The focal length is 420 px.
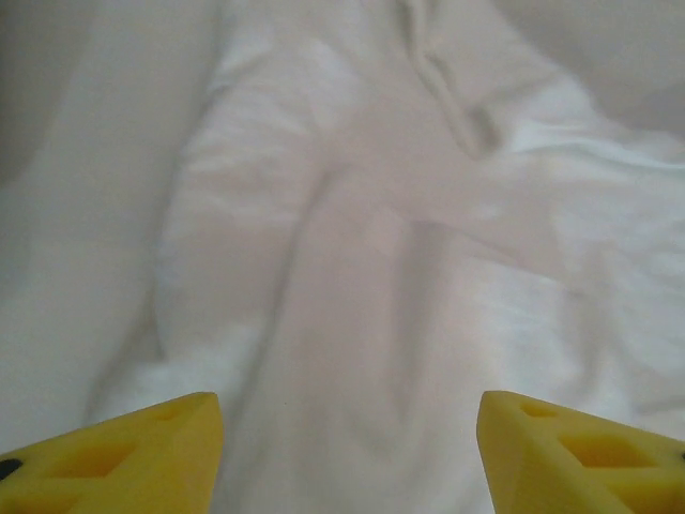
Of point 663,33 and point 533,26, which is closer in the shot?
point 533,26

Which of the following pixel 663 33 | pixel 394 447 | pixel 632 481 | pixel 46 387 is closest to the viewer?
pixel 632 481

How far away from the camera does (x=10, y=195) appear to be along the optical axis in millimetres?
146

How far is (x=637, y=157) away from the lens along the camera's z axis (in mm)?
266

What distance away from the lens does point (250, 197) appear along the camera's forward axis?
0.175 meters

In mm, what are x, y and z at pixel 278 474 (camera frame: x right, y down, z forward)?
(-24, 83, 159)

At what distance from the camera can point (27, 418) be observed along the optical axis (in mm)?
136

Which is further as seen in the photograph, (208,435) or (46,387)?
(46,387)

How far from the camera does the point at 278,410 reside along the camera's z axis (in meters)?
0.163

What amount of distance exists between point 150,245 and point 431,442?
142 mm

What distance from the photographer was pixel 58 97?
157 millimetres

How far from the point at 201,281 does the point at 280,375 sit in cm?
4.8

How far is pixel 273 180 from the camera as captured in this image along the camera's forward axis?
0.180m

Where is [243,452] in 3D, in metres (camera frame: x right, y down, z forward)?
(-0.037, 0.073, 0.156)

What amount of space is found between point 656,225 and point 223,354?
0.268m

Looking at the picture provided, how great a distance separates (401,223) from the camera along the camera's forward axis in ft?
0.648

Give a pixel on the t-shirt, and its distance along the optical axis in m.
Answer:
(364,236), 0.190 m

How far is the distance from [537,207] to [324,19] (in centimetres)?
14.7
